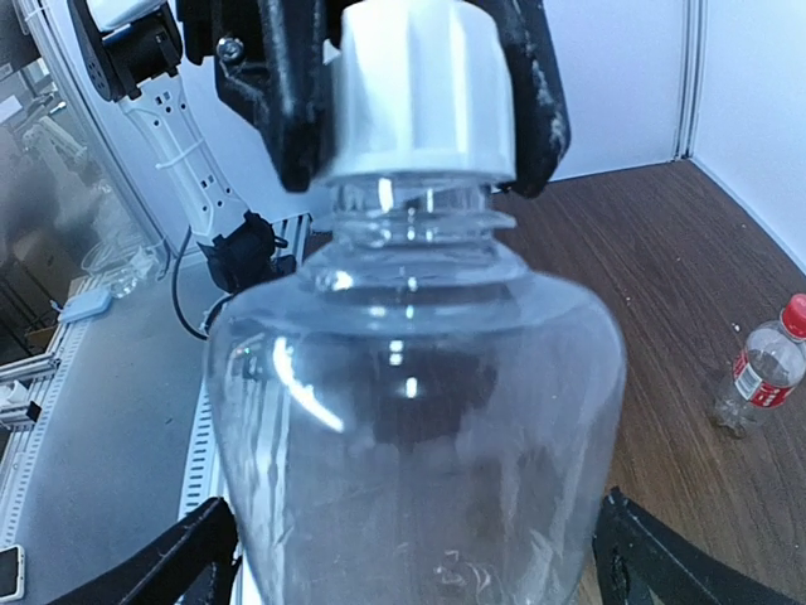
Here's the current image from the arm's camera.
left or right of the gripper, the small bottle at x=771, y=362?
Looks like right.
does the tool need to go right to center on the label at x=765, y=396
Write 1 for yes and 0 for no.
1
Along the approach direction, how far must the gripper still advance to reach the label at x=765, y=396? Round it.
It's 0.14 m.
Tool tip moves 0.1 m along its heading. Still short of the small bottle at x=771, y=362 afterwards? Write 1 for yes and 0 for no.
1
